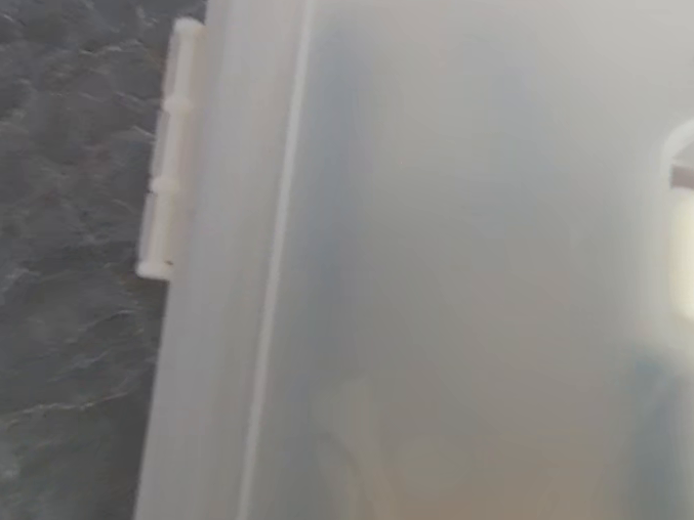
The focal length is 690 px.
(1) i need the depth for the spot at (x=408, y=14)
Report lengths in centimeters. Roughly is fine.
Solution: 9 cm
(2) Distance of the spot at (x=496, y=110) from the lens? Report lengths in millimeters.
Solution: 93 mm
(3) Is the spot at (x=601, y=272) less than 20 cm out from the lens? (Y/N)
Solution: Y
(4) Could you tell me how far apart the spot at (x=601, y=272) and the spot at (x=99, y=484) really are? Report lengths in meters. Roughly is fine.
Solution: 0.16 m
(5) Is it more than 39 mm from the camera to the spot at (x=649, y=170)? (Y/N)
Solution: Y
